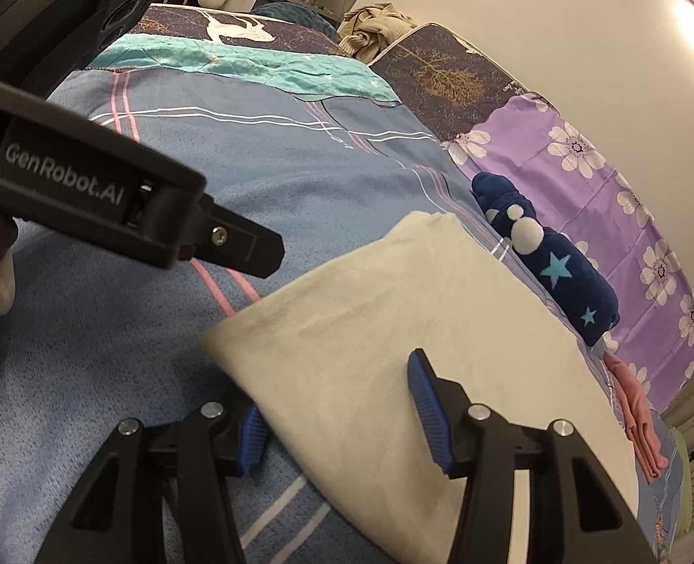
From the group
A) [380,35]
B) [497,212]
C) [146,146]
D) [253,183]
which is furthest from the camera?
[380,35]

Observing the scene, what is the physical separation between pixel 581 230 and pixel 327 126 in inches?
36.47

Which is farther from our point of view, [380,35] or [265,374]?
[380,35]

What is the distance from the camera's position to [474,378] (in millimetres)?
144

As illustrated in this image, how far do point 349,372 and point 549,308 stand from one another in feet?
1.119

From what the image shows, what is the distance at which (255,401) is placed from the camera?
87 mm

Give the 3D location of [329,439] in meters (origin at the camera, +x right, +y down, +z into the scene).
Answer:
(-0.006, 0.053, 0.090)

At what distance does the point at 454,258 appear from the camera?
22.0 cm

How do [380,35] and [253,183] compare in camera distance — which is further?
[380,35]

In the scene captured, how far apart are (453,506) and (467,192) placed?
462 mm

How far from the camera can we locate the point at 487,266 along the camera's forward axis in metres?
0.253

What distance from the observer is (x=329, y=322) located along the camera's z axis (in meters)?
0.117

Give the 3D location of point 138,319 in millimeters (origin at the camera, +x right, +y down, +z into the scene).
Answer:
(-81, 15, 94)

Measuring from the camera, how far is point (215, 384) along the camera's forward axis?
0.314 ft

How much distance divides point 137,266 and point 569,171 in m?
1.192

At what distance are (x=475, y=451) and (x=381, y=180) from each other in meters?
0.267

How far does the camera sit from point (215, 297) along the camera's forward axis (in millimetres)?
120

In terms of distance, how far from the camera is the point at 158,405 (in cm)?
7.9

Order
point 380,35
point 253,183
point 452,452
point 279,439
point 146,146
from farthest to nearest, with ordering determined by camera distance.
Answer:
1. point 380,35
2. point 253,183
3. point 279,439
4. point 452,452
5. point 146,146

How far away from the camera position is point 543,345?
218mm

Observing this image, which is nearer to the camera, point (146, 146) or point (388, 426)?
point (146, 146)

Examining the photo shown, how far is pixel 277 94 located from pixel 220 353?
1.377ft

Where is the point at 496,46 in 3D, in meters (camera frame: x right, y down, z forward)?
(0.647, -1.010, 0.852)
